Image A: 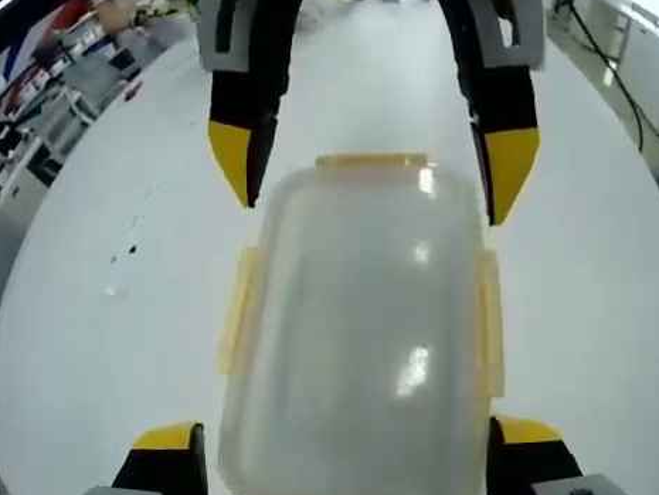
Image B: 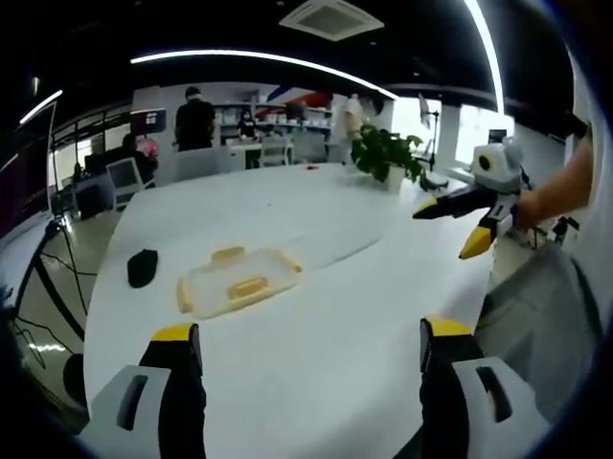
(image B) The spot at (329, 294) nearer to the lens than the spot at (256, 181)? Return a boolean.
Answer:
true
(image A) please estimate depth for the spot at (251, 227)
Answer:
247 millimetres
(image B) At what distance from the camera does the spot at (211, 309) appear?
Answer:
244 millimetres
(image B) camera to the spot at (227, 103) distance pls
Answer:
3526 millimetres
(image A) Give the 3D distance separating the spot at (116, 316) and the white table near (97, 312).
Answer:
44 millimetres
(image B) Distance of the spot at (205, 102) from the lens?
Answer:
1702 millimetres
